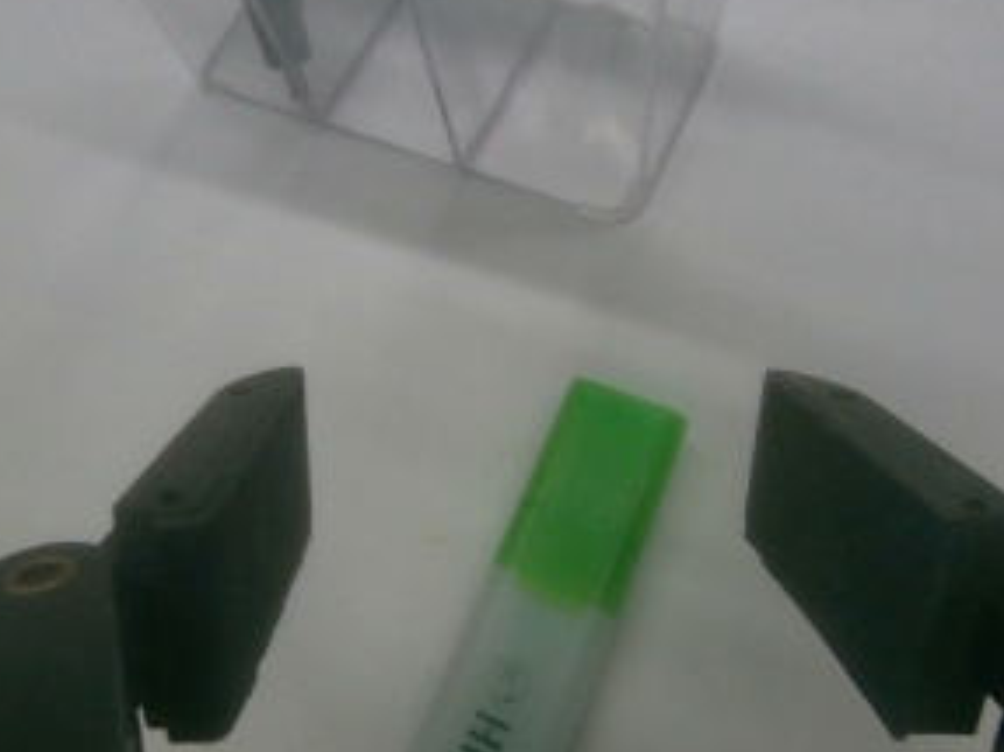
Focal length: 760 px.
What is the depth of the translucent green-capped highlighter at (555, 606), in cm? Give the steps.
True size: about 2.4 cm
Edge pixels: (488, 577), (613, 632)
Apparent size = sqrt((613 - 488)^2 + (632 - 577)^2) = 137 px
Distance from the camera = focal length * true size / apparent size = 760 * 2.4 / 137 = 13.3 cm
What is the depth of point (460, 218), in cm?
18.0
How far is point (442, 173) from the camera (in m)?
0.185
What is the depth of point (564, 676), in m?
0.128
